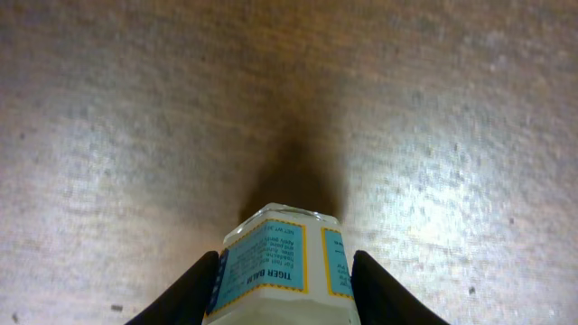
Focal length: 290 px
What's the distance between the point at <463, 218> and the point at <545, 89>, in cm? 4.6 cm
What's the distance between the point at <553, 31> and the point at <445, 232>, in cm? 6.6 cm
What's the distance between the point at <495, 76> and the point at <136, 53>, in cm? 8.6 cm
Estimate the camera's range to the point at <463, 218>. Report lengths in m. 0.099 m
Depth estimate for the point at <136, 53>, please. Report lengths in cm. 6.8 cm
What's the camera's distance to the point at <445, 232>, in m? 0.103 m
